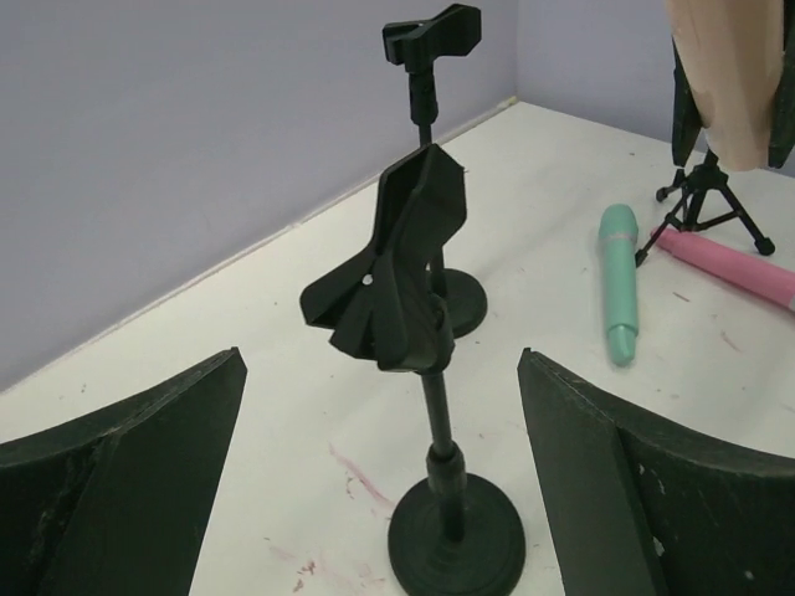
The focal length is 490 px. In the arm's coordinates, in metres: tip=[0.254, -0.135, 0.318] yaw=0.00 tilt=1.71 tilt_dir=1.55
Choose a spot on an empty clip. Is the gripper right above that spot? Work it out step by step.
Empty clip: at (398, 266)
Spot straight below the gripper: below the picture
Gap right in the picture: about 0.007 m
Gap up in the picture: about 0.035 m
Picture right, in the arm's axes = (cos(yaw), sin(yaw)) = (cos(0.00), sin(0.00)) = (1.000, 0.000)
Picture up, in the arm's axes = (-sin(yaw), cos(yaw)) = (0.000, 1.000)
Move = gap right * picture right + gap up * picture up = 0.007 * (1.000, 0.000) + 0.035 * (0.000, 1.000) = (0.007, 0.035) m
Goal = tip + move = (0.254, -0.135) + (0.007, 0.035) = (0.261, -0.100) m
Distance to move = sqrt(0.007^2 + 0.035^2) = 0.036 m
Lined up (within 0.02 m)? 0.036 >= 0.02, so no
